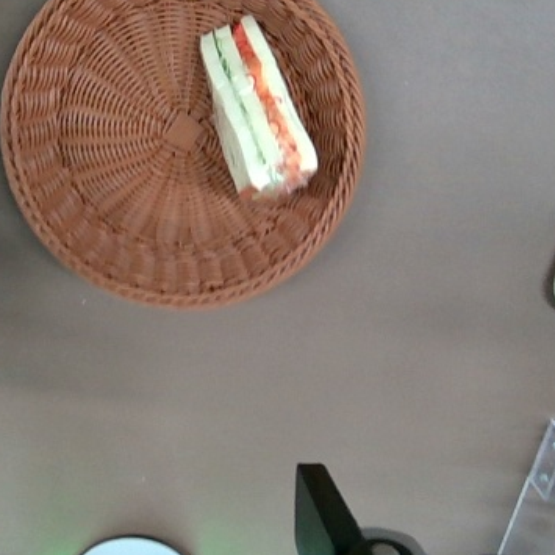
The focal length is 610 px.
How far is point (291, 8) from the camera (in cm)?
45.5
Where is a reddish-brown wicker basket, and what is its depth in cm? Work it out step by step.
Pixel: (111, 149)
Edges: (0, 125), (363, 125)
Span in pixels = 363 - 0 = 363 px
True span ≈ 28.9 cm
Distance from the camera = focal length · true span / span in pixels = 610 · 28.9 / 363 = 48.6 cm
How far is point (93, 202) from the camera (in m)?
0.536
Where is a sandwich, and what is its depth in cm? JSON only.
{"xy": [268, 147], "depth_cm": 42.9}
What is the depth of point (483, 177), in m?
0.544
